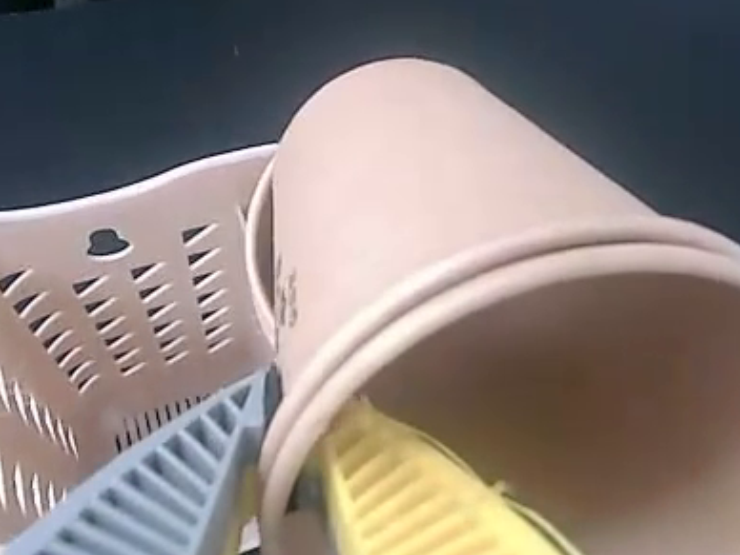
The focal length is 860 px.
(1) Tell me if the basket near (x=23, y=340) is beyond 110 mm from the camera.
Solution: Yes
(2) Please compute the straight-line distance between the basket near (x=23, y=340) and the spot at pixel (x=723, y=119).
Solution: ~344 mm
(3) Tell me the distance from the camera to the spot at pixel (x=351, y=46).
Solution: ~433 mm
(4) Is the spot at pixel (x=37, y=367) set back farther from the camera than the spot at pixel (x=544, y=63)?
Solution: No
(5) I'd like to know the distance between the spot at pixel (x=145, y=98) and the spot at pixel (x=544, y=63).
Solution: ~200 mm
(6) What's the z-distance of the spot at pixel (x=145, y=98) from the camera?
Solution: ~412 mm
